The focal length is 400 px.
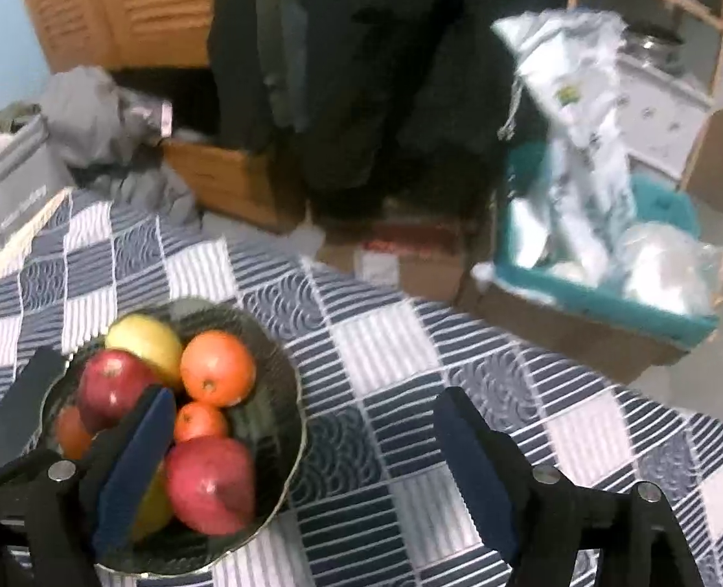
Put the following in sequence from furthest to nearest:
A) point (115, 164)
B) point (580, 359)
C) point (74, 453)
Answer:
point (115, 164)
point (580, 359)
point (74, 453)

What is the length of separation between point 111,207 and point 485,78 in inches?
20.62

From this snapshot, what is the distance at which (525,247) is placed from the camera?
505mm

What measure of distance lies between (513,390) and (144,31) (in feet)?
2.88

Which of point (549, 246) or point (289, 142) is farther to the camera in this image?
point (289, 142)

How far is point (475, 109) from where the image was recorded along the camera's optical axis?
0.49 metres

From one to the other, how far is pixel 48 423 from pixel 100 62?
882 millimetres

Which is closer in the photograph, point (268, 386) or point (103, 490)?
point (103, 490)

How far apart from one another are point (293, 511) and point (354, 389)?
110 millimetres

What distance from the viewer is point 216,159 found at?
822 mm

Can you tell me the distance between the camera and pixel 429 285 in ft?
2.31

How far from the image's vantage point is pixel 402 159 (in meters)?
0.62

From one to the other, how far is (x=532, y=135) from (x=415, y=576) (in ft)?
1.87

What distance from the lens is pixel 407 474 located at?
275 millimetres

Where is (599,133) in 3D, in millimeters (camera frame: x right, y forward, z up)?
(352, 469, 222)

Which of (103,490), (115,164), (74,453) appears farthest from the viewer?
(115,164)

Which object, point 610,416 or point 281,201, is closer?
point 610,416

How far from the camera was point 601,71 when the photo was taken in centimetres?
41.0

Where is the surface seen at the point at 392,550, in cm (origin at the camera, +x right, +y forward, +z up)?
(2.9, 24.5, -18.3)

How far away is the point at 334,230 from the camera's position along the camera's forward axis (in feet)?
2.71

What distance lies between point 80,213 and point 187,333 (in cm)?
30.2

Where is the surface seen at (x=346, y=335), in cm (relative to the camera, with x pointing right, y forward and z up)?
(-1.3, 35.0, -3.7)

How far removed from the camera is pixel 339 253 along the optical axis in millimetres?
743
